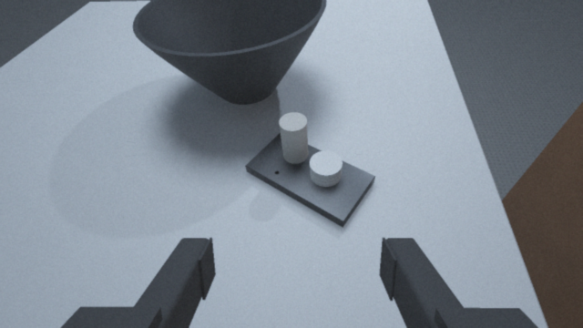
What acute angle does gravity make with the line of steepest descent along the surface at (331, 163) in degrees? 90°
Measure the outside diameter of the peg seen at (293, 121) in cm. 2 centimeters
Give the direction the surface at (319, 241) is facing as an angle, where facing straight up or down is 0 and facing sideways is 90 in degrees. 0°
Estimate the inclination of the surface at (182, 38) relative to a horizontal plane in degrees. 58°
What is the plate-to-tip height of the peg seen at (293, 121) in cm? 4 centimeters
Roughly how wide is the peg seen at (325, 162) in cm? 3 centimeters
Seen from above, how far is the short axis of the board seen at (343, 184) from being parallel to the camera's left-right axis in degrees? 49°
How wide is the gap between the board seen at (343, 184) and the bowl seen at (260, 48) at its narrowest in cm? 5 centimeters
